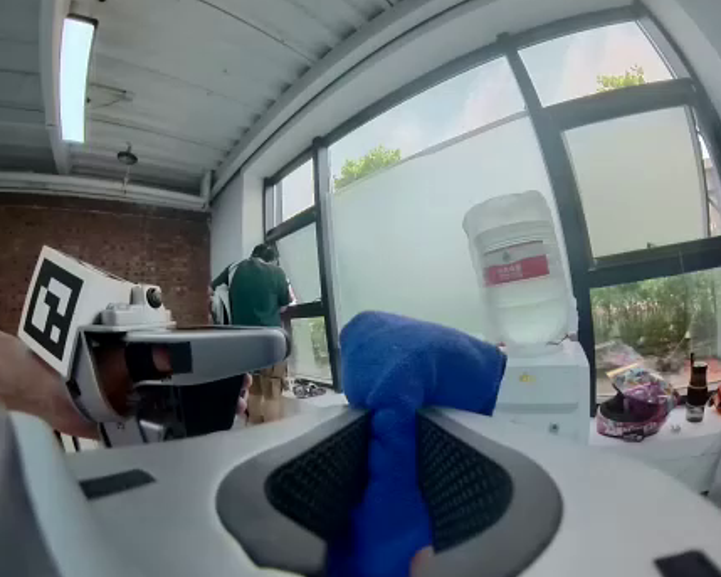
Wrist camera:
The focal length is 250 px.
(1) From the camera's point of view, is point [215, 133] or the dispenser located at [543, 375] farther away?
A) point [215, 133]
B) the dispenser located at [543, 375]
Solution: A
(2) Depth reading at point [331, 221]?
A) 1.19 meters
B) 2.13 meters
C) 0.66 meters
Solution: B
(3) So is point [521, 290] further from the camera than 1 meter, would you say?
A) Yes
B) No
Solution: B
(4) How far from the camera would you say point [195, 254] is?
A) 4.54 meters
B) 3.17 meters
C) 2.21 meters
Solution: B
(5) Point [215, 133] to the dispenser located at [543, 375], how far?
A) 3.22 meters
B) 5.17 meters
Solution: A
(6) Say the depth of point [604, 115].
A) 6.94 meters
B) 1.61 meters
C) 3.34 meters
D) 0.77 meters
Solution: D
